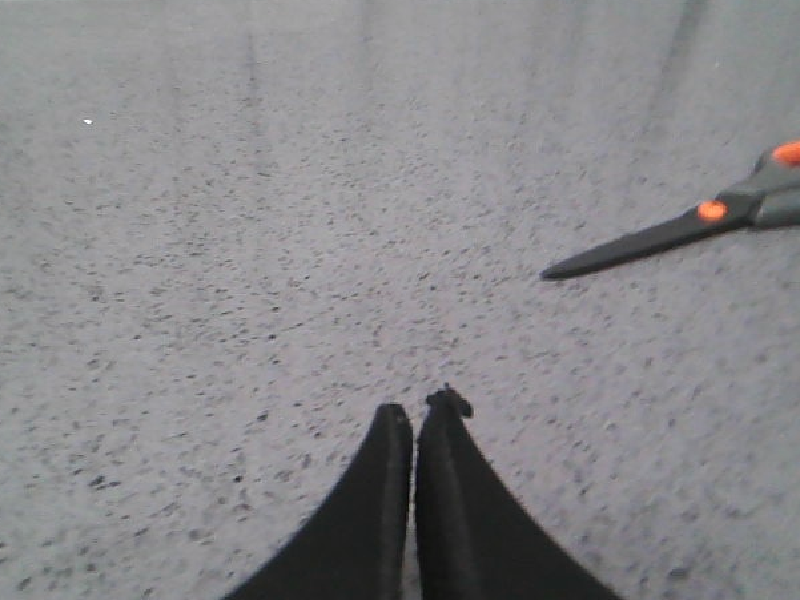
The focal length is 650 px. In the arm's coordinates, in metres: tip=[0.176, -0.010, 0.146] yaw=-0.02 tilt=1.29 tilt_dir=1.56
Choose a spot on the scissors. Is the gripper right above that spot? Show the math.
Scissors: pixel (794, 188)
Spot straight below the gripper: (414, 574)
Error right in the image ≈ 0.159 m
Error up in the image ≈ 0.165 m
Image right, in the arm's axes = (cos(yaw), sin(yaw)) = (cos(-0.02), sin(-0.02)) = (1.000, -0.020)
Image up, in the arm's axes = (-sin(yaw), cos(yaw)) = (0.020, 1.000)
Move = error right × image right + error up × image up = 0.159 × (1.000, -0.020) + 0.165 × (0.020, 1.000) = (0.162, 0.162) m
Goal = tip + move = (0.176, -0.010) + (0.162, 0.162) = (0.338, 0.152) m
Distance to move = √(0.162² + 0.162²) = 0.229 m
Lined up (within 0.02 m)? 0.229 ≥ 0.02, so no
